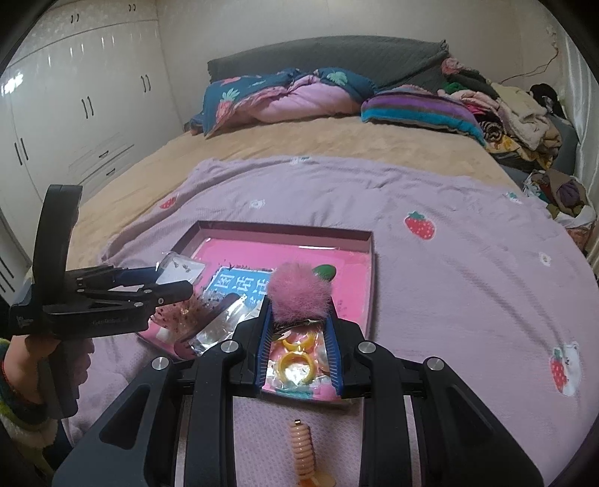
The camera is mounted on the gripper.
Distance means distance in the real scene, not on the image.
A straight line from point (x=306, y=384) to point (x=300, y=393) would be 1.2 cm long.
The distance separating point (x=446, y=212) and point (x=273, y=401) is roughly 41.6 cm.
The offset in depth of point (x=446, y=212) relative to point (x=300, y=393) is 17.2 cm.
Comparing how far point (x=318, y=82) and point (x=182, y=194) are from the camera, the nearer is point (x=182, y=194).
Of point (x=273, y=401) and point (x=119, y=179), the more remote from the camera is point (x=119, y=179).
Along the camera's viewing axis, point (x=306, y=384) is 20.1 cm out.
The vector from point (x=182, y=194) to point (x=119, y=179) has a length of 87.7 cm.
